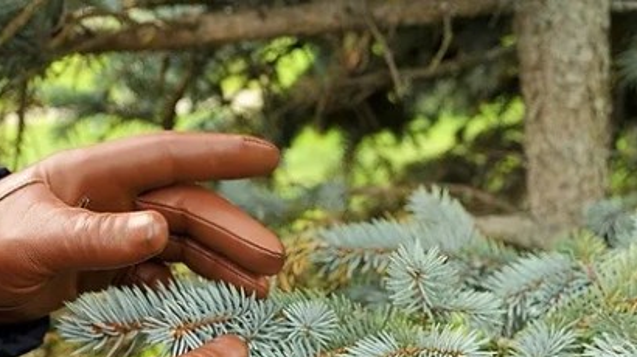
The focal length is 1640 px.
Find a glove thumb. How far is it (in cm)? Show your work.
Position in the image: (104, 239)
Edges: (38, 249), (168, 232)
Size in the image = √((168 − 38)² + (249 − 232)²) = 131 px
Real size ≈ 6.7 cm
Distance from the camera = focal length × real size / size in the image = 1640 × 6.7 / 131 = 83.9 cm
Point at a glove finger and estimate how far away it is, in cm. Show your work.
Position in the image: (179, 159)
Edges: (69, 163), (278, 155)
Size in the image = √((278 − 69)² + (163 − 155)²) = 209 px
Real size ≈ 11.6 cm
Distance from the camera = focal length × real size / size in the image = 1640 × 11.6 / 209 = 91.0 cm
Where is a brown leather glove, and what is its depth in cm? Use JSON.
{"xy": [112, 224], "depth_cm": 83.3}
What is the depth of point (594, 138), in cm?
107.6
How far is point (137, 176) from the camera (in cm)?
90.7
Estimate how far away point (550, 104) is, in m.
1.078
